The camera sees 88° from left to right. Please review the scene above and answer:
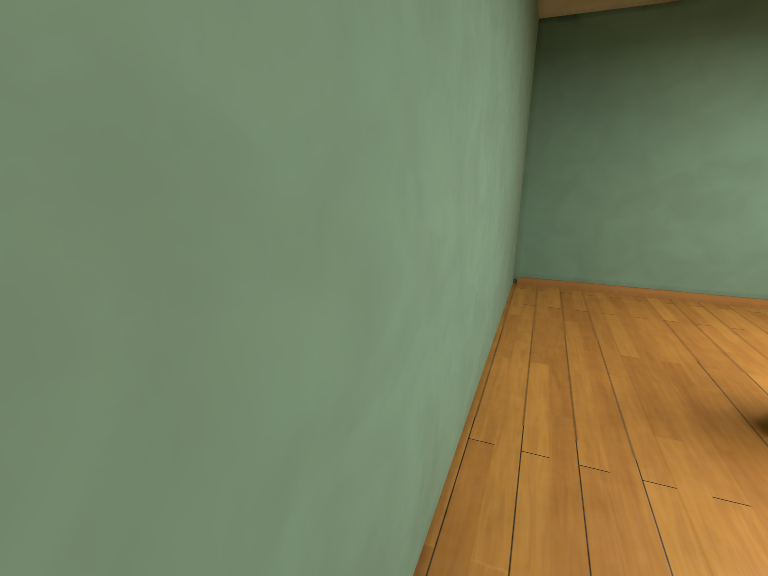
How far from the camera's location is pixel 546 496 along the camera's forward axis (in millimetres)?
1557

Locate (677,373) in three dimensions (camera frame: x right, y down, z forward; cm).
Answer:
(190.8, 55.6, 256.7)

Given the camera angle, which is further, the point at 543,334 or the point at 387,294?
the point at 543,334

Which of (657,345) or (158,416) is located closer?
(158,416)

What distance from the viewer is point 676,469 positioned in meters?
1.710

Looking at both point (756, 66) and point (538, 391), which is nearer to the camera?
point (538, 391)

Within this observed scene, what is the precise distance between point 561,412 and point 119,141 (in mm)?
2310

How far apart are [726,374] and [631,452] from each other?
4.363 feet

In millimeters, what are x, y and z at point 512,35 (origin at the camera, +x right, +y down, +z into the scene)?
(697, -1369, 2141)

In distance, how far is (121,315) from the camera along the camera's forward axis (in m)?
0.270

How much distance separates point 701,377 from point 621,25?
3.372m

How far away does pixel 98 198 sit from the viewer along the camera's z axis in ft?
0.813

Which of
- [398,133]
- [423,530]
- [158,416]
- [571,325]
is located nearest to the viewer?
[158,416]

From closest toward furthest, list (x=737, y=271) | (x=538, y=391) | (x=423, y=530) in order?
(x=423, y=530) < (x=538, y=391) < (x=737, y=271)

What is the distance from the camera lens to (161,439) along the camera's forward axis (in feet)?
1.020

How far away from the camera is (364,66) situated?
0.565 m

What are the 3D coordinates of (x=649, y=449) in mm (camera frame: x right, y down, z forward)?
(1234, 751, 1836)

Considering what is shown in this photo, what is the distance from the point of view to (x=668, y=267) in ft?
13.611

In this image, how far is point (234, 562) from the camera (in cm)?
41.2

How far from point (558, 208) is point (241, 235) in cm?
461.1

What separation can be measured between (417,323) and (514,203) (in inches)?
118.62

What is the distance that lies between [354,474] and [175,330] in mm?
496

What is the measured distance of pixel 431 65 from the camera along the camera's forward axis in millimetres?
857
